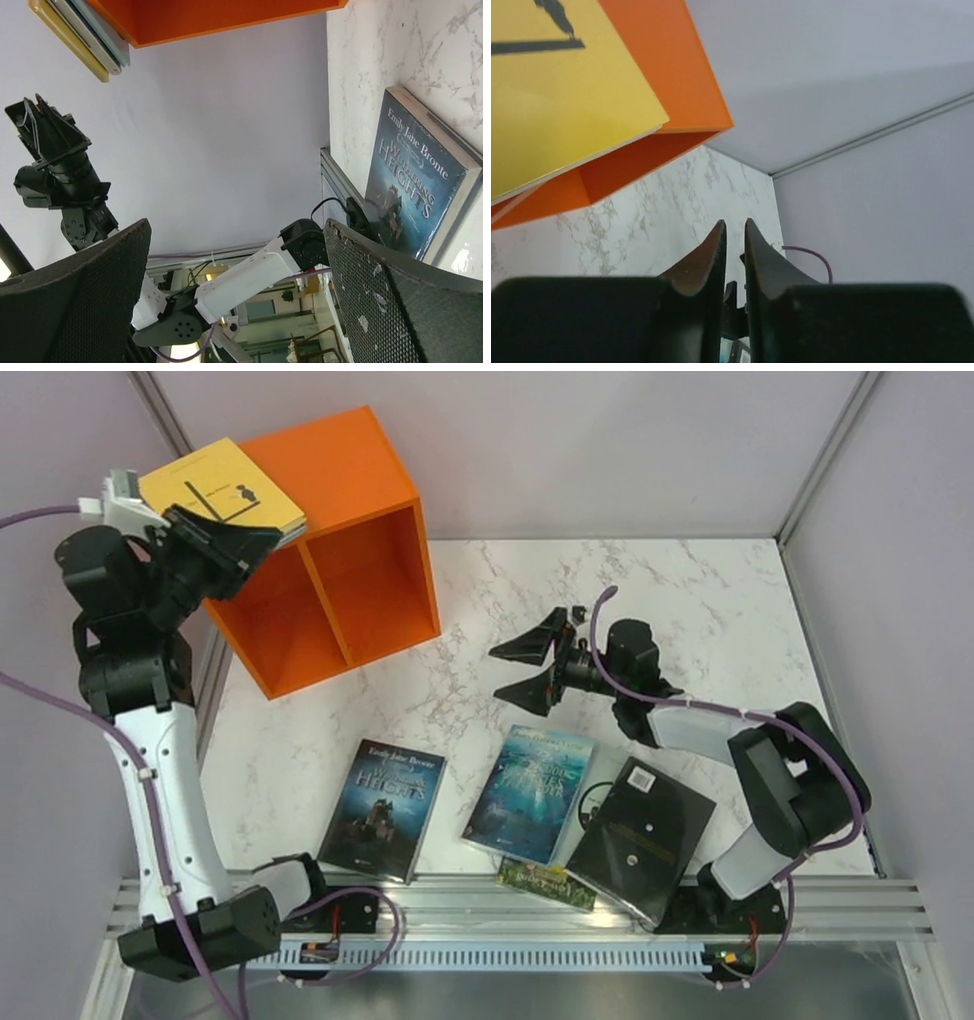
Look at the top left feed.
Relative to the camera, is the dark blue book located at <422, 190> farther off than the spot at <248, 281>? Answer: No
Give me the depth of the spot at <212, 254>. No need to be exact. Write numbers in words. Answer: Ninety-two centimetres
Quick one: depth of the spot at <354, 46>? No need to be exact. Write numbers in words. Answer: Forty-six centimetres
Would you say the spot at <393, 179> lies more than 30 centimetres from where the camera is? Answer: Yes
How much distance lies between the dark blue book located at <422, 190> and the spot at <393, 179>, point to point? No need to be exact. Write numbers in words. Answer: Six centimetres
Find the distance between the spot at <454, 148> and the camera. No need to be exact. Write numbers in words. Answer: Twenty-six centimetres
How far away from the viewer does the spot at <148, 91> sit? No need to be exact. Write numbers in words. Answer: Sixty-eight centimetres
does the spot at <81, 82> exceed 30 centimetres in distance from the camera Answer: Yes
